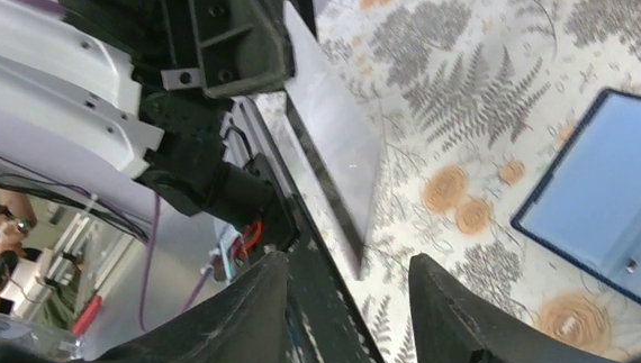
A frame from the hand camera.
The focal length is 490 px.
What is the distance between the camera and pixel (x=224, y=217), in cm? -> 54cm
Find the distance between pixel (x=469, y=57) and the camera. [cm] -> 42cm
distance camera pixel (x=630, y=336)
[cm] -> 22cm
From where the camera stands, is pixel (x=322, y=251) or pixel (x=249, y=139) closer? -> pixel (x=322, y=251)
